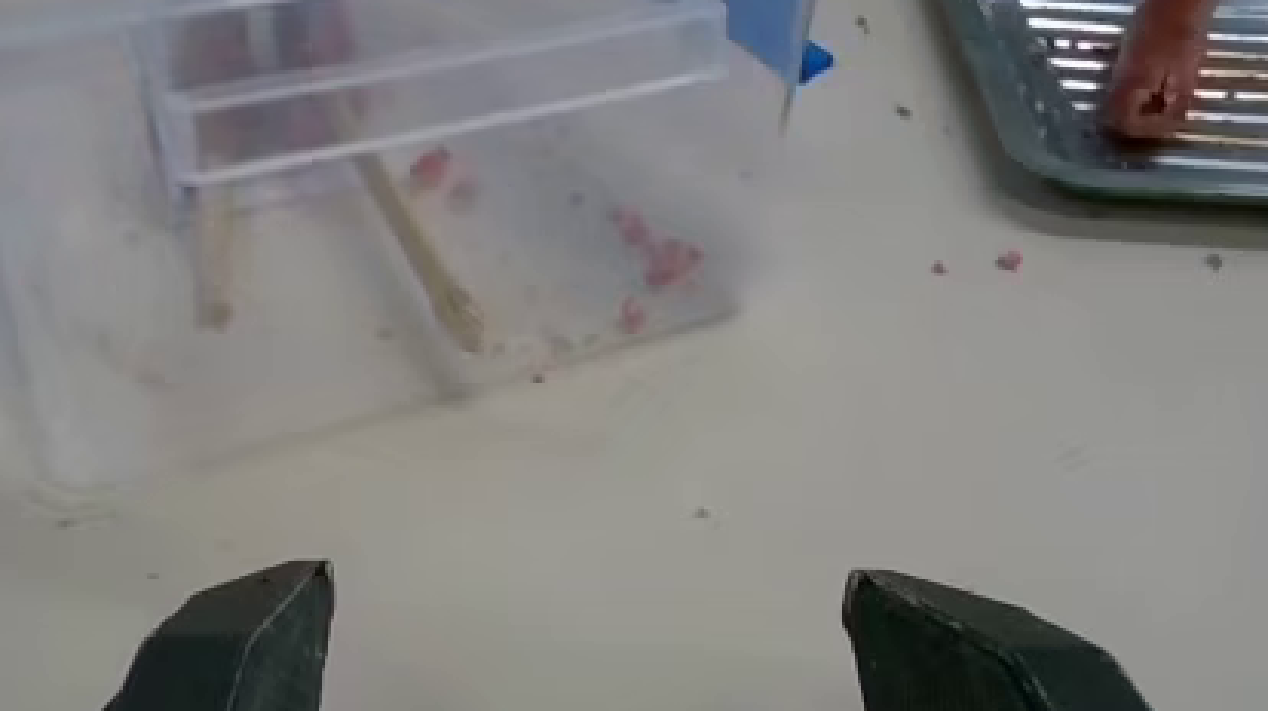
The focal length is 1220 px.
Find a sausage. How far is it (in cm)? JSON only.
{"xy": [1153, 84], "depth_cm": 22.6}
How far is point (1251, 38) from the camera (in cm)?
25.8
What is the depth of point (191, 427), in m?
0.176
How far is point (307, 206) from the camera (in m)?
0.170
